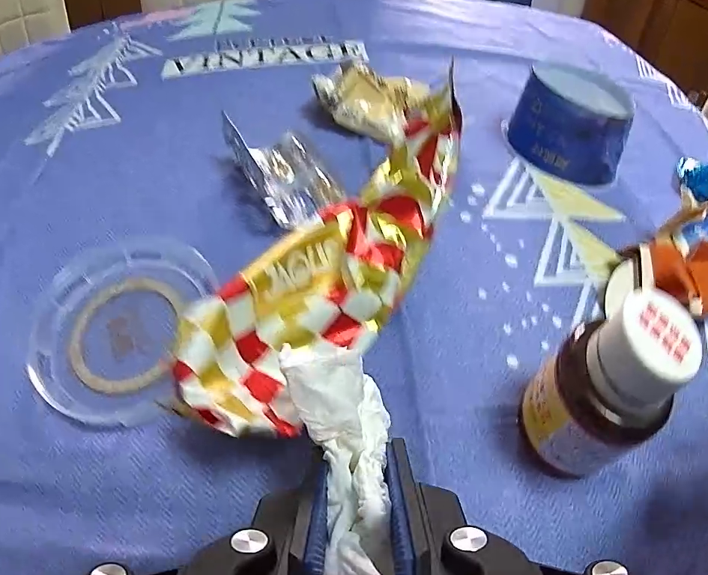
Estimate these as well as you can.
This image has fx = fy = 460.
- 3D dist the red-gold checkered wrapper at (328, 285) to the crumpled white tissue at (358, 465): 8.1 cm.
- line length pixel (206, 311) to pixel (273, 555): 9.0 cm.
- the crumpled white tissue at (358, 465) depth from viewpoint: 10.8 cm.
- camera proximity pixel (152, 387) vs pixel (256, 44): Pixel (152, 387).
